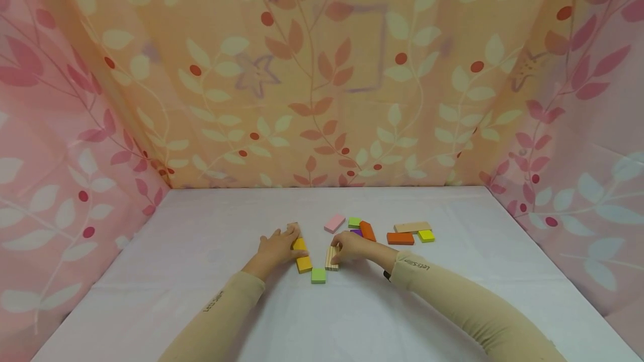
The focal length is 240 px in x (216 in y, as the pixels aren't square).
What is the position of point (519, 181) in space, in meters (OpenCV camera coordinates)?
(0.516, 0.000, 0.619)

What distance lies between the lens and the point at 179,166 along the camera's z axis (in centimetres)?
68.5

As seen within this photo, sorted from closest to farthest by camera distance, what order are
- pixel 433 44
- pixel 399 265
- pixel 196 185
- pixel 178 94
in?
1. pixel 399 265
2. pixel 433 44
3. pixel 178 94
4. pixel 196 185

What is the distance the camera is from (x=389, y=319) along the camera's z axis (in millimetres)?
434

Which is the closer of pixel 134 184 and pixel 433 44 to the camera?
pixel 433 44

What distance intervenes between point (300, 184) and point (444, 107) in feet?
1.521

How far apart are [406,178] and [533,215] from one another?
1.045 feet

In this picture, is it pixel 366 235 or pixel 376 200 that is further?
pixel 376 200

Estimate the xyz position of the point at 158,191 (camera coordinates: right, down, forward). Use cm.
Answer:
(-49.3, 3.4, 70.6)

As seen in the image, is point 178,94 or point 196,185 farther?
point 196,185

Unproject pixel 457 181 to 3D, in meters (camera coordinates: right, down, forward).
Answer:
(0.435, 0.002, 0.760)

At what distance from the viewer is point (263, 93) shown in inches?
21.68

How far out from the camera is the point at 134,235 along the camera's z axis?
605 mm

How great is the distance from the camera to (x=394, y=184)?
758mm

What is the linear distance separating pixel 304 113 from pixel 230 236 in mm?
400

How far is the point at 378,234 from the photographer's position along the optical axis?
59.5cm

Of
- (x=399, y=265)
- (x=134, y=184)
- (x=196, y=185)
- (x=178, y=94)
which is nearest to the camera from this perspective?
(x=399, y=265)

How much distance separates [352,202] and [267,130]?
32.9 centimetres

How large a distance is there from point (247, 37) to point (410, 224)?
1.990 ft

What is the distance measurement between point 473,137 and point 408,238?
0.384 m

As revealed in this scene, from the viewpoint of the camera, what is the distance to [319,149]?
67.3cm

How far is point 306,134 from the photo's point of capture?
2.080 ft

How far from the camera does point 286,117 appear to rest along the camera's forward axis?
1.967 ft
